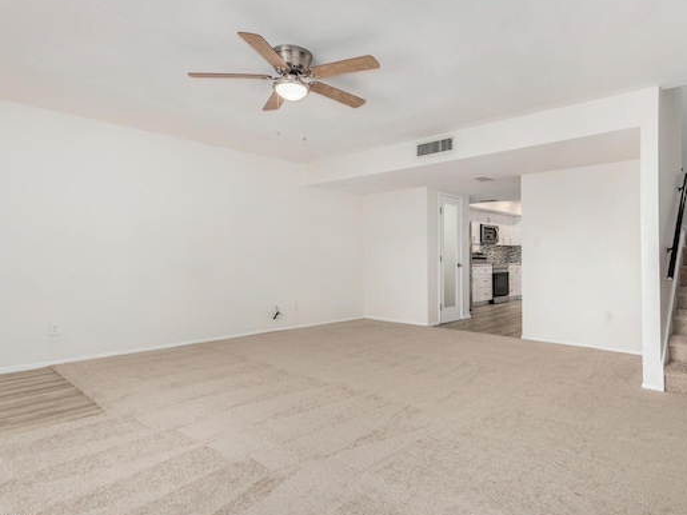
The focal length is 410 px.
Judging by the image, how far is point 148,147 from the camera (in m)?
5.00

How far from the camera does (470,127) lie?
4459 millimetres

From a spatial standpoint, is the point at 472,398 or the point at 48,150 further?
the point at 48,150

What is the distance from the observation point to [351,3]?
2.32 meters

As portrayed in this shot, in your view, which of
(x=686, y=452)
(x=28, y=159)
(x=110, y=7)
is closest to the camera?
(x=686, y=452)

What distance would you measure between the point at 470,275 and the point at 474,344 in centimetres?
285

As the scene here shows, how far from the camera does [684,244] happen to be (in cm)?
484

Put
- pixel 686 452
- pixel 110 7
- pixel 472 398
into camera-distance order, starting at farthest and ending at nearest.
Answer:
pixel 472 398
pixel 110 7
pixel 686 452

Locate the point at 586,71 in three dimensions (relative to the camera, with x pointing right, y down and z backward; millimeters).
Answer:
(1892, -1445, -3046)

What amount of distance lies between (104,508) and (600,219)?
5295mm

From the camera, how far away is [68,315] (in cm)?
448

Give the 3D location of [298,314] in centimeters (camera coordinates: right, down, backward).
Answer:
(-69, 90, -645)

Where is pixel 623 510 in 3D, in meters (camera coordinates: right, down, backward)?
(1.21, 1.09, -1.64)

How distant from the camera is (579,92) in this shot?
3437 mm

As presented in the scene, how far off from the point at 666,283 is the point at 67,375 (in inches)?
219

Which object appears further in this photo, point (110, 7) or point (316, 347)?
point (316, 347)

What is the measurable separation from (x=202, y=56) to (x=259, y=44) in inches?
35.2

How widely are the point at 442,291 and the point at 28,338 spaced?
17.8 ft

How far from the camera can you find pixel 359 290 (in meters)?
7.34

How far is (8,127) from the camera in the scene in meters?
4.18

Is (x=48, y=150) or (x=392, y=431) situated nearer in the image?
(x=392, y=431)

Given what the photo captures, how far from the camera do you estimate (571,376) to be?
3.56 m

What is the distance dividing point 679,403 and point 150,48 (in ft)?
15.1
